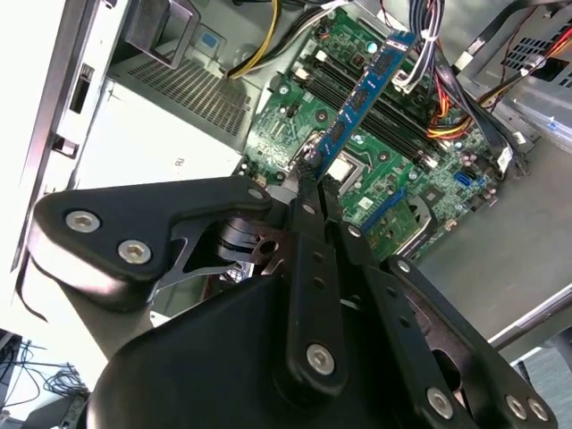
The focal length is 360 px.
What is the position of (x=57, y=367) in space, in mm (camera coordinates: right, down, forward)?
(-1187, 812, 1834)

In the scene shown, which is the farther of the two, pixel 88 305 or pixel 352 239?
pixel 352 239

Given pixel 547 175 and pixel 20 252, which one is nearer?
pixel 20 252

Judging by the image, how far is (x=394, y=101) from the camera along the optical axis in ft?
1.039

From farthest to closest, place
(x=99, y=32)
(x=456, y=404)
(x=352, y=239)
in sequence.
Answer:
(x=99, y=32), (x=352, y=239), (x=456, y=404)

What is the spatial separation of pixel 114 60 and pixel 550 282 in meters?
0.327

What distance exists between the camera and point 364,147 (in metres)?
0.347

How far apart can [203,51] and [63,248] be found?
0.952 feet

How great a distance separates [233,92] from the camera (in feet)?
0.920

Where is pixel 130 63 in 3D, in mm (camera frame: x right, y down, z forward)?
(-92, -89, 209)

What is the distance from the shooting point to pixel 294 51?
0.307 m

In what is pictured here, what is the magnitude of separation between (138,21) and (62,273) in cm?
14.5

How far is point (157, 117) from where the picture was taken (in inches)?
7.58

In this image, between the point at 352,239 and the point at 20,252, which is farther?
the point at 20,252

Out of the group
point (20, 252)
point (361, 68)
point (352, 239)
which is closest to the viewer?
point (352, 239)

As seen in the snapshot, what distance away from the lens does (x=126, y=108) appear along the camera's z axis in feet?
0.625

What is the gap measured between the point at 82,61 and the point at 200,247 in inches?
4.89

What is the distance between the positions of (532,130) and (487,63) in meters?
0.091

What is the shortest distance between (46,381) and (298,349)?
240.2 cm

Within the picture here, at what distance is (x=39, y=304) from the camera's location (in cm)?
7.2

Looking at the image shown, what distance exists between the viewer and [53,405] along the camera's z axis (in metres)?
1.950

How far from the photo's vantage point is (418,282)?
0.367 ft

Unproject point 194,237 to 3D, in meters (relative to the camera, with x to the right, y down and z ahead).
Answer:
(-0.025, 0.007, 0.097)
